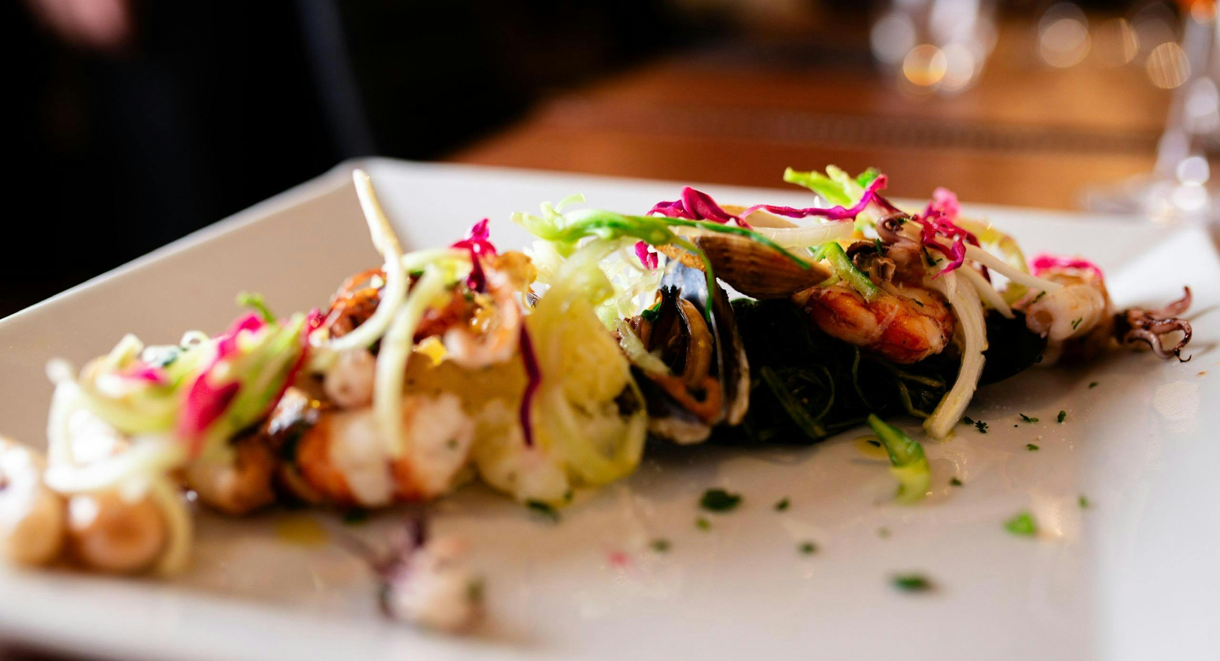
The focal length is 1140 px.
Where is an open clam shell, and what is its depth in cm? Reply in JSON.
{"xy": [750, 266], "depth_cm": 28.8}
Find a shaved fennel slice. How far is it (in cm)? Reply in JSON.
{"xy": [398, 359], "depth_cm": 24.6}
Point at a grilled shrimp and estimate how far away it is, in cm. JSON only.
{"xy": [367, 461], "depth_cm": 24.4}
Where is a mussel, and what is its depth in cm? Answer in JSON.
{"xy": [693, 359], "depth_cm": 28.8}
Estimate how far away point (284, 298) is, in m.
0.359
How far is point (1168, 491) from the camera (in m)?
0.265
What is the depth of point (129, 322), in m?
0.316
